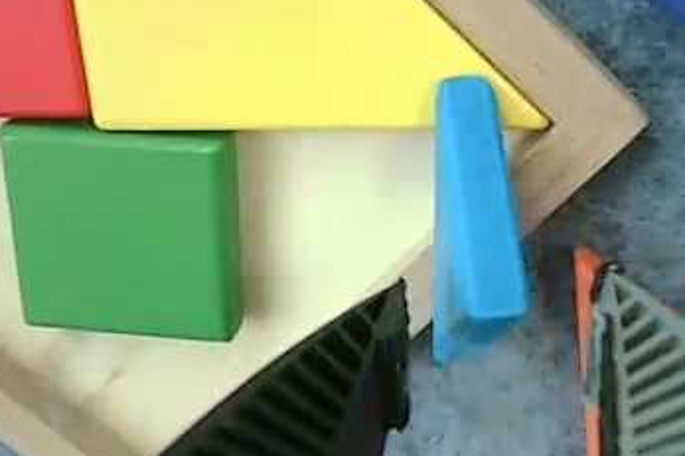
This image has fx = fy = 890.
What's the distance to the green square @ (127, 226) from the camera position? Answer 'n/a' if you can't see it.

About 14.3 centimeters.

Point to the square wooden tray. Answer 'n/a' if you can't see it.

(597, 121)

